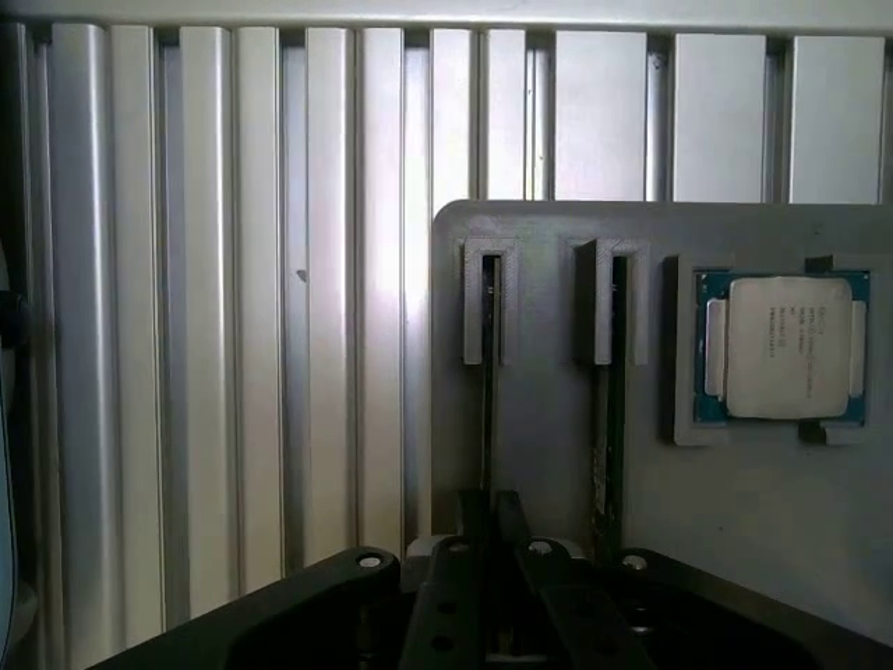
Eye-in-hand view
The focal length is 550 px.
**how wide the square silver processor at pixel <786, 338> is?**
Maybe 4.9 centimetres.

